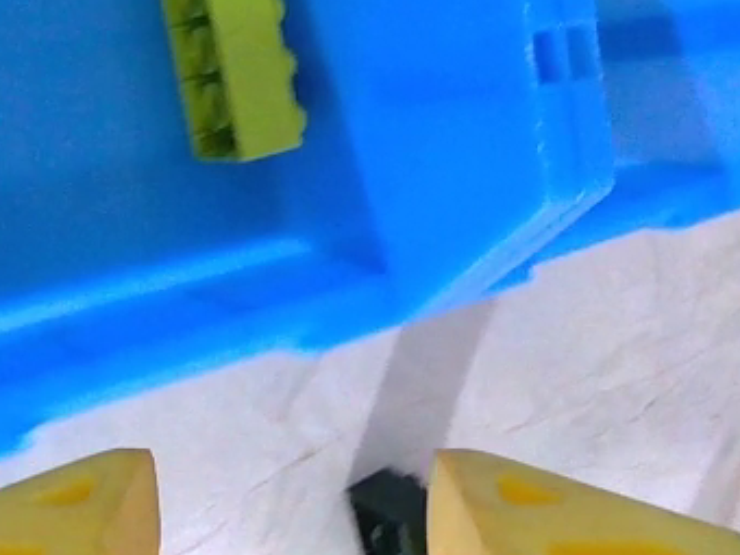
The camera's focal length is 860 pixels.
Which way should a virtual pan shift the view, left or right, so that the lime-green studded plastic brick located at column 223, row 7 drifts toward the centre?
=> Left
From which side should air be blown at the lime-green studded plastic brick located at column 223, row 7 to move it away from the photo's middle, right or left?
=> Right
